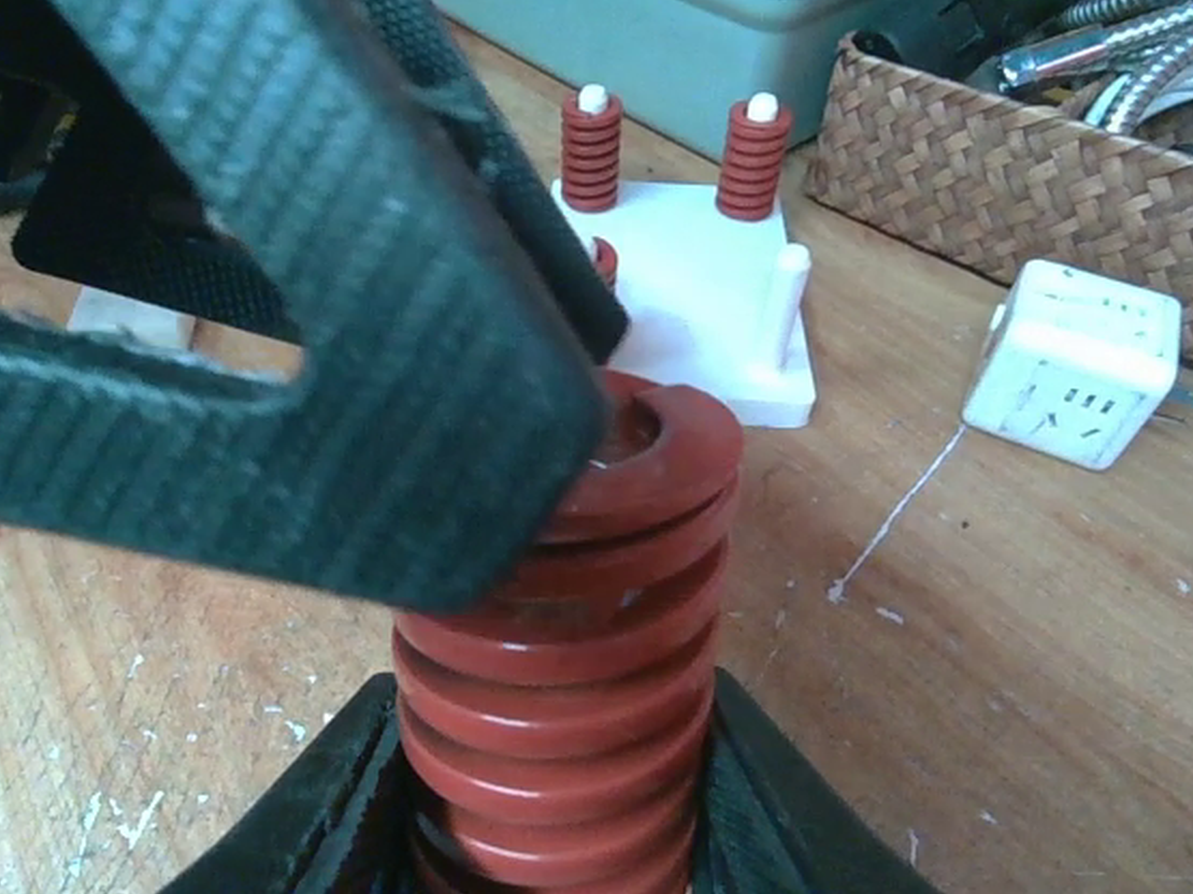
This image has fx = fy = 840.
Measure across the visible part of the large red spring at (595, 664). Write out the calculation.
True span ≈ 2.8 cm
Opposite edges: (395, 640), (713, 678)
Span in the image = √((713 - 395)² + (678 - 640)²) = 320 px
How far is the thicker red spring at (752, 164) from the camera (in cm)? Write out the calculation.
True span ≈ 4.9 cm
Opposite edges: (742, 220), (760, 123)
Span in the image = √((760 - 742)² + (220 - 123)²) = 99 px
Depth = focal length · true span / span in the image = 840 · 4.9 / 99 = 41.6 cm
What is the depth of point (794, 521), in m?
0.318
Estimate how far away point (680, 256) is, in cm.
40.5
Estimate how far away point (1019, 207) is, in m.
0.377
